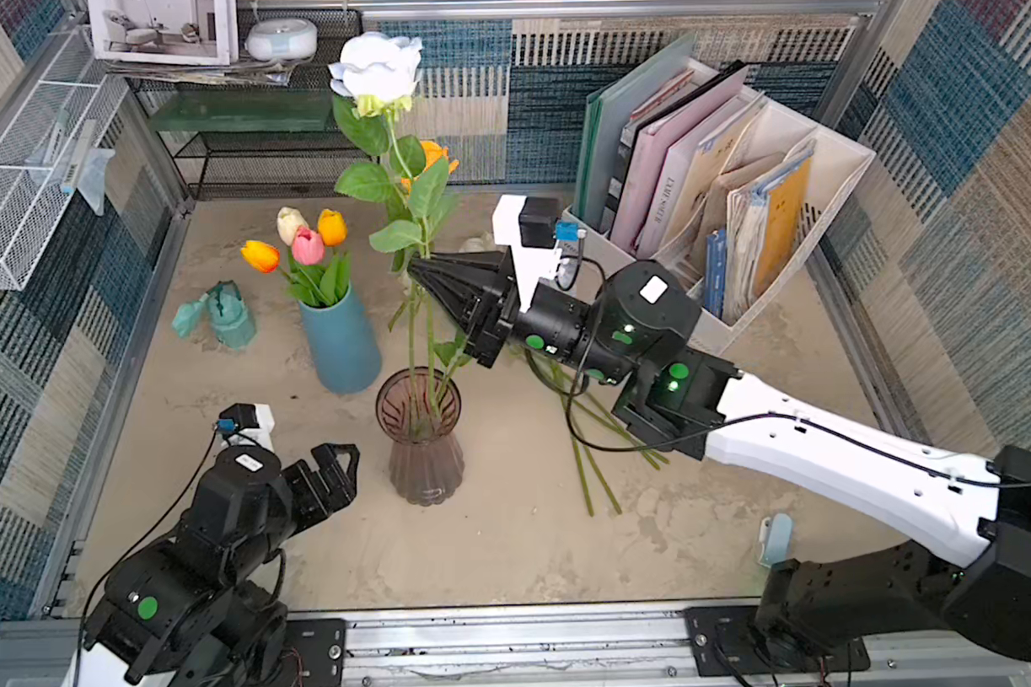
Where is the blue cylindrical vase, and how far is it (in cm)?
(338, 329), 81.3 cm
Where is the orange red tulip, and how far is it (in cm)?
(265, 257), 74.3 cm
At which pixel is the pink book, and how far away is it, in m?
(641, 185), 0.934 m
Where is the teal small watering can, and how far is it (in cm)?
(222, 312), 95.5 cm
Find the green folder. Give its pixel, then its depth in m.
(593, 183), 1.010 m
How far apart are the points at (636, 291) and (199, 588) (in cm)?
41.8
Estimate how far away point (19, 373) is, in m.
0.82
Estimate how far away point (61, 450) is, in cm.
89.7
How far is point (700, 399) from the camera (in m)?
0.51
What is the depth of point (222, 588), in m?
0.53
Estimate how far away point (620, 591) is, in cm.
79.6
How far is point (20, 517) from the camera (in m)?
0.82
